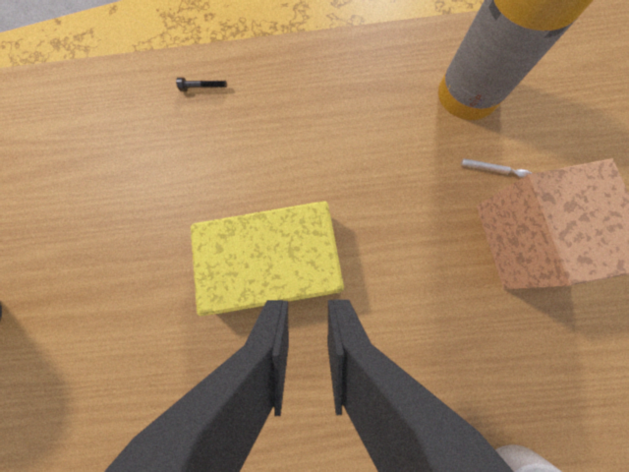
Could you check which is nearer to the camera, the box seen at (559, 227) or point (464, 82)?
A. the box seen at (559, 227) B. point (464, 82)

A

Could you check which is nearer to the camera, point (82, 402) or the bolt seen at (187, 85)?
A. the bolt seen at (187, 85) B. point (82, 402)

B

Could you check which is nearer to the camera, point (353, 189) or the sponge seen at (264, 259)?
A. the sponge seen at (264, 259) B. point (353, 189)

A

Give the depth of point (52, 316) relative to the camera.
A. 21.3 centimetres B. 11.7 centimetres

A

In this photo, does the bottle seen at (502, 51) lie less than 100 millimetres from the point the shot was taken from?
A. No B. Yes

A

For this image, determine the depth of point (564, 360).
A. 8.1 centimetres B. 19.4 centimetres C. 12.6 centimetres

B

